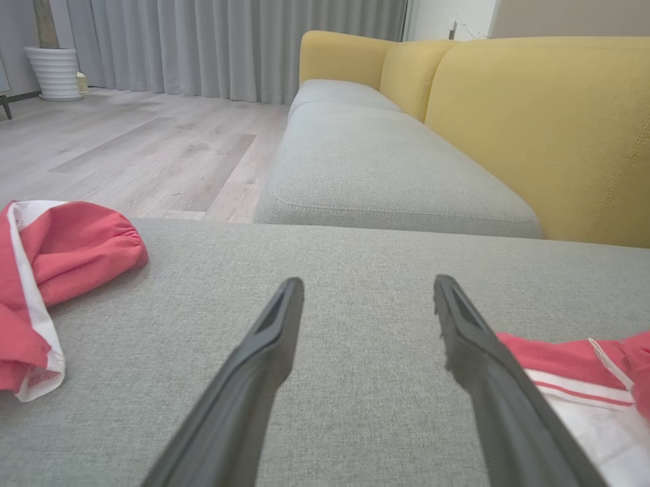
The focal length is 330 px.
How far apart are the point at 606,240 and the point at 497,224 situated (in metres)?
0.215

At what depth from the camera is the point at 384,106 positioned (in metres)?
1.709

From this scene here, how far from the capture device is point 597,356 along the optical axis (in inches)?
7.88

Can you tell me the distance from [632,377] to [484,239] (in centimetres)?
25.9

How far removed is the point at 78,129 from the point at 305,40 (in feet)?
5.383

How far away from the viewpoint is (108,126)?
2.230 meters

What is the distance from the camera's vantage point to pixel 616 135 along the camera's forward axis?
512 millimetres

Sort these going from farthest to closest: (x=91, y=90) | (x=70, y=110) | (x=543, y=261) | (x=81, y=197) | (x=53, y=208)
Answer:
(x=91, y=90) > (x=70, y=110) > (x=81, y=197) > (x=543, y=261) > (x=53, y=208)

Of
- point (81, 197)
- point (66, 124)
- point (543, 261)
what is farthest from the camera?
point (66, 124)

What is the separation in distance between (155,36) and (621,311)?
4077 mm

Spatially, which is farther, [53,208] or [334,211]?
[334,211]

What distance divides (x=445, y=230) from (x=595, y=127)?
13.39 inches

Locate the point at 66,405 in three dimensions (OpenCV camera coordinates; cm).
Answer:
(-15.0, 9.4, 19.9)

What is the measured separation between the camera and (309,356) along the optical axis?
0.230 metres

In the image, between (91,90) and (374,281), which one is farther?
(91,90)

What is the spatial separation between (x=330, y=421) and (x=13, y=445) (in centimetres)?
16.8

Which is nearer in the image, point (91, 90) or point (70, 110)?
point (70, 110)

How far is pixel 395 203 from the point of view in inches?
23.23

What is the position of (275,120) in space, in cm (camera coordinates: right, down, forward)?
(-39.8, -102.4, 285.1)

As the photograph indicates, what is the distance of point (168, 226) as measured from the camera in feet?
1.358

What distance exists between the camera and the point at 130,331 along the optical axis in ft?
0.821

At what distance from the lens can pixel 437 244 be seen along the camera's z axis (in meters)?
0.393

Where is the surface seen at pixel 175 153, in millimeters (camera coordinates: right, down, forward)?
(-779, -474, 1856)
